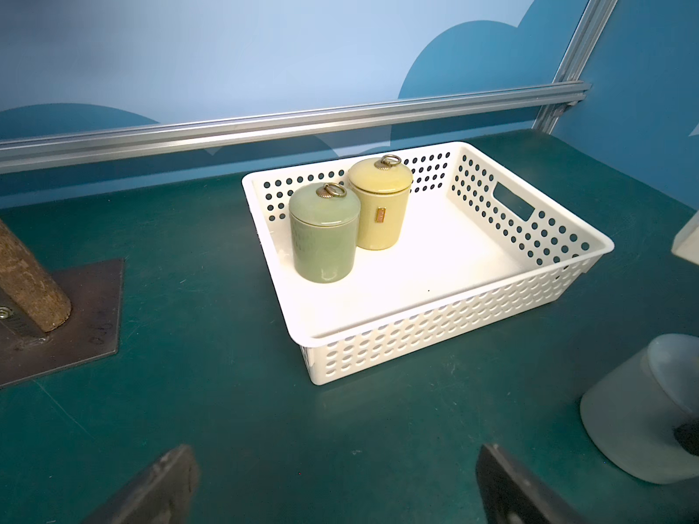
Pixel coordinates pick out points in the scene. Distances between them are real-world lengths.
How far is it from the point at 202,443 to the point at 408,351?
0.643 feet

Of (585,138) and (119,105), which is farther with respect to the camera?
(585,138)

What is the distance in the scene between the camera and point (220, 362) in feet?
0.89

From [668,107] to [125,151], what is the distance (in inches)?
35.53

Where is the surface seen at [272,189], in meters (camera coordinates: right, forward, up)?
(-0.101, 0.385, 0.086)

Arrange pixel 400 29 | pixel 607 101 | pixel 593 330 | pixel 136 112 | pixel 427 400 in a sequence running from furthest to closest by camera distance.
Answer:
pixel 607 101, pixel 400 29, pixel 136 112, pixel 593 330, pixel 427 400

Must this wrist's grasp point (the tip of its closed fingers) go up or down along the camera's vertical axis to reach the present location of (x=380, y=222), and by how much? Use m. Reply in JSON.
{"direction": "up", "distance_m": 0.101}

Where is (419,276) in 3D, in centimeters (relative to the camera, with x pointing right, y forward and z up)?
(8.5, 36.7, -1.9)

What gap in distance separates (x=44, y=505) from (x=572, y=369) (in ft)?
1.50

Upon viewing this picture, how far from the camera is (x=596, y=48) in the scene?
0.66 metres

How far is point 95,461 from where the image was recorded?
0.682 ft

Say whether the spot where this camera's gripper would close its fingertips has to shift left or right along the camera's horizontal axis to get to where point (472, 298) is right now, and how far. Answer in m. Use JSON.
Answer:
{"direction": "right", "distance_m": 0.111}

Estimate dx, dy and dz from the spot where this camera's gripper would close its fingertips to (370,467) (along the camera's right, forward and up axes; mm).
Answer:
(20, 130, -94)

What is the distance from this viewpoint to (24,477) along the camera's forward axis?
7.76 inches

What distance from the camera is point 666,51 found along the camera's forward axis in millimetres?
566

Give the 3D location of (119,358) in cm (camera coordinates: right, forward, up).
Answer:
(-22.1, 26.7, -8.7)

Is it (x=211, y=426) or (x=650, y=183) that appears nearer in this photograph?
(x=211, y=426)

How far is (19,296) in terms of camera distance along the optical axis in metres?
0.24

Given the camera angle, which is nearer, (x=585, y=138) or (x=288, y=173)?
(x=288, y=173)

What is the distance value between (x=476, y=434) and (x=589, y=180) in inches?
21.38

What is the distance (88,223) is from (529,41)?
833mm

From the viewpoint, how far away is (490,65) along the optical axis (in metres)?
0.62

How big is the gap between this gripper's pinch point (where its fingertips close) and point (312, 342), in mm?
116

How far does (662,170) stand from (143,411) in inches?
34.32

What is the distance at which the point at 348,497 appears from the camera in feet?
0.68

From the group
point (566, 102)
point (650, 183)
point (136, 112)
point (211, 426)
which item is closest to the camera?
point (211, 426)

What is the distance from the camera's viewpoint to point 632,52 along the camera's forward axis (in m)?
0.61
